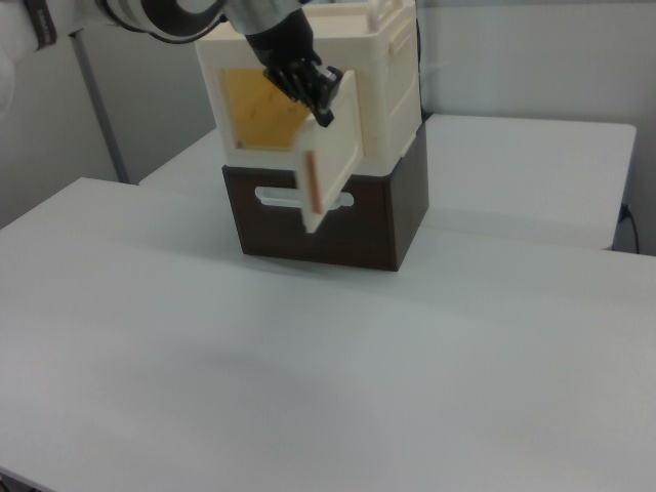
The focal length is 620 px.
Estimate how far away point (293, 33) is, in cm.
72.3
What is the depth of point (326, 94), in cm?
77.9
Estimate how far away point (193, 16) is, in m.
0.610
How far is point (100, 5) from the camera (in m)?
0.653
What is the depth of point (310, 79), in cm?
77.5
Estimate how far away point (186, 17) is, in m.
0.606
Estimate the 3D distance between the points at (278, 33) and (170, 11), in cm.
15.0
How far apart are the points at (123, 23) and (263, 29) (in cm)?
15.0
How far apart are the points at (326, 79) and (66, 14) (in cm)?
29.5
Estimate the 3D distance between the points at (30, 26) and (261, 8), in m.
0.235
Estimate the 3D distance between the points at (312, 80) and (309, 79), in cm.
0.4
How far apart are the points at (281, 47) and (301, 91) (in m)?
0.083
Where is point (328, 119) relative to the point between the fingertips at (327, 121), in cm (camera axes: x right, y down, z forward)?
0.1, 0.1, -1.9
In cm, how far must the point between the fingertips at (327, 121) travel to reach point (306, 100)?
5.0
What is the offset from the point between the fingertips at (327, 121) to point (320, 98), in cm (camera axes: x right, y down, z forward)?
-0.9, -1.6, -6.5
